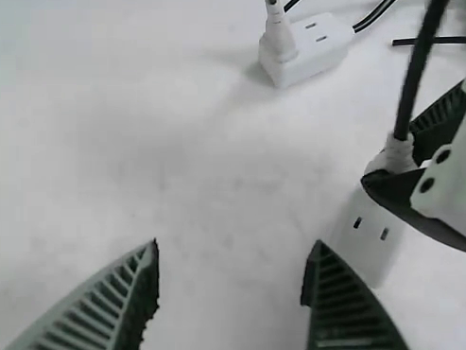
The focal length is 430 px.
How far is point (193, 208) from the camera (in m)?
0.231
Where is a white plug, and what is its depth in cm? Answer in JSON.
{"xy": [299, 50], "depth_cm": 24.7}
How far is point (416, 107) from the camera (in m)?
0.246
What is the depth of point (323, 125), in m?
0.247
